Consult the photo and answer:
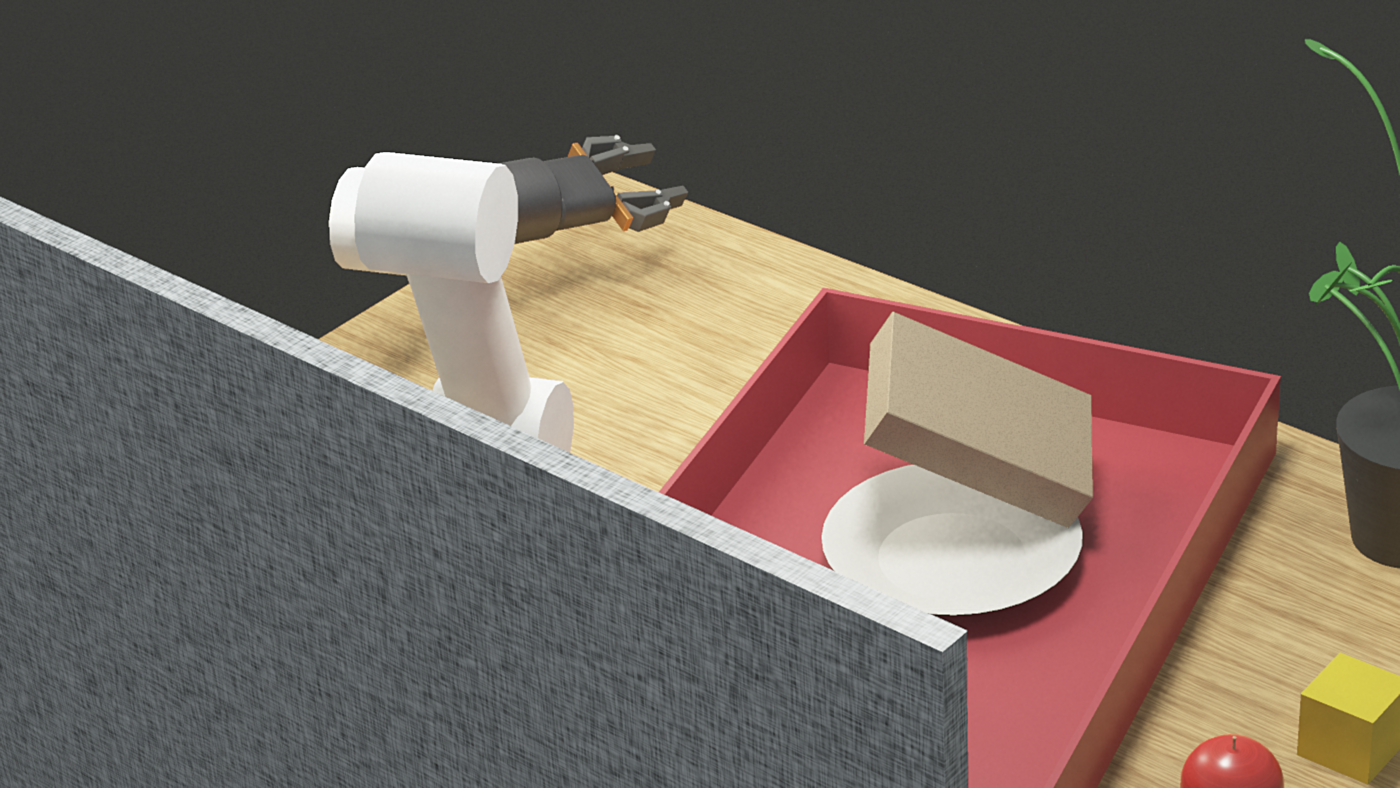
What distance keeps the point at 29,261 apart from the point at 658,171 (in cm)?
253.8

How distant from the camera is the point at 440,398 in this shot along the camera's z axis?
168.5cm

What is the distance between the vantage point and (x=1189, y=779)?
6.834ft

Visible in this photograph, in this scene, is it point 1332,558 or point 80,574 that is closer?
point 80,574

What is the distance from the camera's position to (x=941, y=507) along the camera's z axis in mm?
2430

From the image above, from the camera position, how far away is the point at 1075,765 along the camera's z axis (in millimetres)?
2085

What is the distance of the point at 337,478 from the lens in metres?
1.76

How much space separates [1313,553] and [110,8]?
3.04 metres

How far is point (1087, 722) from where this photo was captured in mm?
2097

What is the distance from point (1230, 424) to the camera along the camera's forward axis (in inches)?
97.63

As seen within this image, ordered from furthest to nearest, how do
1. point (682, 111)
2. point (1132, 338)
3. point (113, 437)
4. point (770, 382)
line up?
point (682, 111) > point (1132, 338) > point (770, 382) > point (113, 437)

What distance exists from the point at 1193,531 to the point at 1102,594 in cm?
9.9

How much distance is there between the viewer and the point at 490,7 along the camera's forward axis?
4.86 meters

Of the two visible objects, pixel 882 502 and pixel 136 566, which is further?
pixel 882 502

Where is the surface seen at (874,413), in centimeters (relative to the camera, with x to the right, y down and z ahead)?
(13.4, 1.5, 233.6)

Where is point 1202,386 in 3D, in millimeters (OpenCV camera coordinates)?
(408, -6, 2472)

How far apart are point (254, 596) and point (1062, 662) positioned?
671 mm
